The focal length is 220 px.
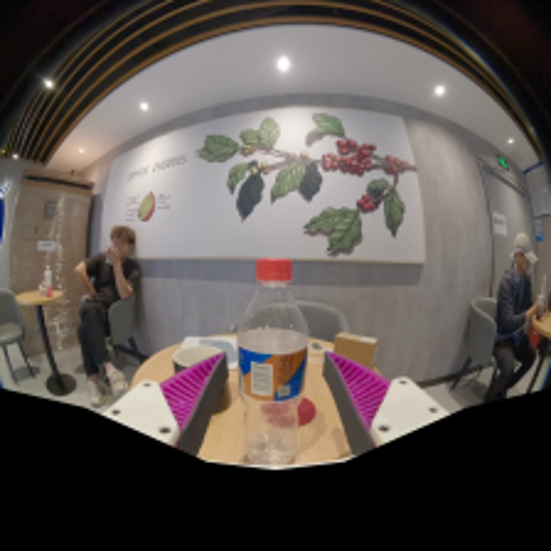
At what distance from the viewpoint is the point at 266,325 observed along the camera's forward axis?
16.4cm

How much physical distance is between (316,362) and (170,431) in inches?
18.71

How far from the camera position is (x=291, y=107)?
1.310 meters

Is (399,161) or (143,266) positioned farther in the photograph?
(143,266)

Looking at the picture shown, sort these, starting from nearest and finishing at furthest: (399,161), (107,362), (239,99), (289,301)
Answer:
(289,301)
(107,362)
(399,161)
(239,99)

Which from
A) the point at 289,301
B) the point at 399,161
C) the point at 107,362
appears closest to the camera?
the point at 289,301

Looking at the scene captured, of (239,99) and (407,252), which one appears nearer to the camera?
(407,252)

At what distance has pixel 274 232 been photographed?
1.403m

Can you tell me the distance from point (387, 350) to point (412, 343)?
0.215 metres

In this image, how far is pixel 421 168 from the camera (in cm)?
119.9

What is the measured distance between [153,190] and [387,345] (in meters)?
2.302

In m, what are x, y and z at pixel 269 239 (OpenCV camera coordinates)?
(-0.042, -0.231, 1.413)

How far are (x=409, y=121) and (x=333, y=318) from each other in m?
1.724

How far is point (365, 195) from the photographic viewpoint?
1277 mm

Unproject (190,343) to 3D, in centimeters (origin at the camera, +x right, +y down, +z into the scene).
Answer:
(-25.5, 20.5, 58.7)

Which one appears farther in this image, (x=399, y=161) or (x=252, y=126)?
(x=252, y=126)

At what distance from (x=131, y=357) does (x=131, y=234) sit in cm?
128.0

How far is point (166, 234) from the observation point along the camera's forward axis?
1578 millimetres

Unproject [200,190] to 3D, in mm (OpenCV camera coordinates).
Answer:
(-574, -641, 1486)

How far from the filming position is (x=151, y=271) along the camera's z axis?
1660 millimetres

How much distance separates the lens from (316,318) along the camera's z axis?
1.226m

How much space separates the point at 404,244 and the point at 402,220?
16.9 cm

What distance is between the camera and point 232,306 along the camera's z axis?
5.058ft
